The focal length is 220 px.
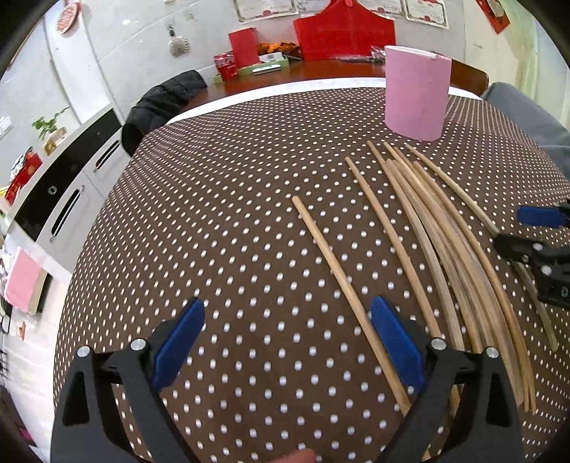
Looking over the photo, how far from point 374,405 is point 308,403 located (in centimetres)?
3.7

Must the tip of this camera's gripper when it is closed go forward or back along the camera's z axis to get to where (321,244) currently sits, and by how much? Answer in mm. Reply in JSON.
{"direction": "forward", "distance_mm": 26}

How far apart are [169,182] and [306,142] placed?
17.1 centimetres

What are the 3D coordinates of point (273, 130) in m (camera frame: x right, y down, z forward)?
(-0.018, -0.143, 0.265)

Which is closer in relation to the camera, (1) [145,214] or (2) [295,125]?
(1) [145,214]

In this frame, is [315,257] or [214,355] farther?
[315,257]

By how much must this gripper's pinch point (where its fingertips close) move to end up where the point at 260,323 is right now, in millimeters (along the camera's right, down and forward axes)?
(-17, 19, 4)

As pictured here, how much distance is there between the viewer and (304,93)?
1.153 ft

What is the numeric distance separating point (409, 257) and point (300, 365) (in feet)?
0.343

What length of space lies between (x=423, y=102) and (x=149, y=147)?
43.3 cm

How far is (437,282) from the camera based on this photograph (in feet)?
0.402

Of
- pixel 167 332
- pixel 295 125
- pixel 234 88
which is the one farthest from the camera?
pixel 234 88

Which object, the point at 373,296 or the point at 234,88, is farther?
the point at 234,88

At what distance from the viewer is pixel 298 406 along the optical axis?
9.8 centimetres

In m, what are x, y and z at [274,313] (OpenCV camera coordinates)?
(-0.009, 0.048, 0.137)

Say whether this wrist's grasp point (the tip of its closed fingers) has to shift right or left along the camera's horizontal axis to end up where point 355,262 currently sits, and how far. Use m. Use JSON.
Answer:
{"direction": "right", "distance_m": 0.047}

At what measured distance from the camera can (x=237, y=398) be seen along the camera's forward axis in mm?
104

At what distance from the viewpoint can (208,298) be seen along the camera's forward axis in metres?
0.149

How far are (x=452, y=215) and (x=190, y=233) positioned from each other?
0.751ft

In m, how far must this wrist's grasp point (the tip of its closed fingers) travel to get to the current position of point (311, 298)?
0.018

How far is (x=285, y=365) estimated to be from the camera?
11.5cm

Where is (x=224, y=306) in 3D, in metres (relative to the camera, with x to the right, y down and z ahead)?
(-0.044, 0.047, 0.144)

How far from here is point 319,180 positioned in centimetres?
19.7

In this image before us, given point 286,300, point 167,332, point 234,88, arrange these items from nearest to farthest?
1. point 167,332
2. point 286,300
3. point 234,88

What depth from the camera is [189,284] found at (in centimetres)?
15.9

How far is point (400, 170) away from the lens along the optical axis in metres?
0.180

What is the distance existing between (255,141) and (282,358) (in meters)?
0.242
